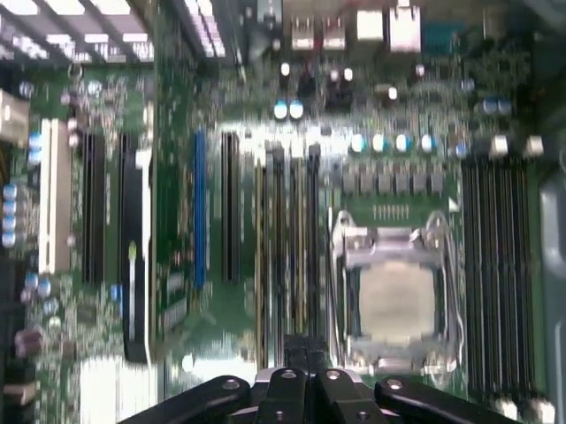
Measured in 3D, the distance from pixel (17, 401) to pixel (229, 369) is 0.12 m.
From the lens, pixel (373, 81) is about 0.21 m away.
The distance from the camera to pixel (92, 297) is 0.21 m.
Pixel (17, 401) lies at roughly 0.20 m from the camera.
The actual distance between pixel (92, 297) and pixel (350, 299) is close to 0.15 m.
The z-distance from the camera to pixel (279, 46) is 0.21 m.
